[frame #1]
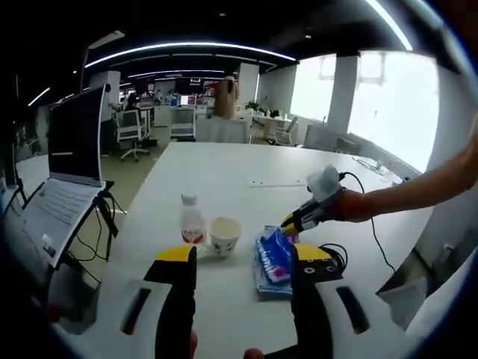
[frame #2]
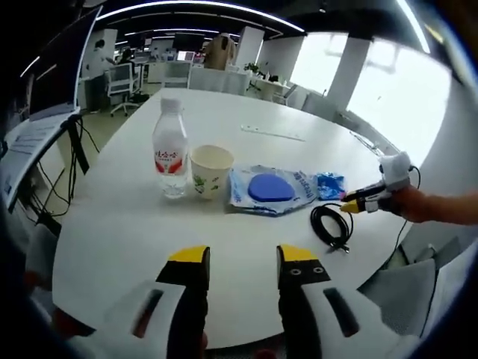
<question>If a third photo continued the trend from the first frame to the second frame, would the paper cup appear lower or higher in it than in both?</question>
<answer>higher</answer>
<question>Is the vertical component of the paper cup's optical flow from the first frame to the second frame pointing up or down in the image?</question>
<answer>up</answer>
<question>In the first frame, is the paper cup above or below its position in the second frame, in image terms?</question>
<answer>below</answer>
